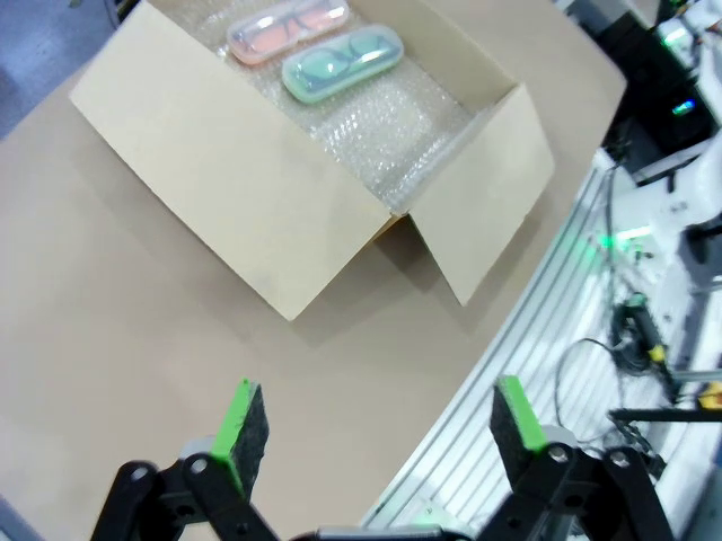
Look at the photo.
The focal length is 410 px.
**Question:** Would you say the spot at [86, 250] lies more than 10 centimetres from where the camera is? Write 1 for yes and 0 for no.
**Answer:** 1

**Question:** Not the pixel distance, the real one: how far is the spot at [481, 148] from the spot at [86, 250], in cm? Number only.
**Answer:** 41

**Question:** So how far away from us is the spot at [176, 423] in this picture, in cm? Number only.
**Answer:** 35

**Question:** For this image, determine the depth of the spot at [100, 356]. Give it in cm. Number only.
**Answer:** 34

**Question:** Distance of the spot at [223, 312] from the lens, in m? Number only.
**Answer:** 0.38

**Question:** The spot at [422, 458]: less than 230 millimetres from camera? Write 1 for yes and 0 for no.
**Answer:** 0

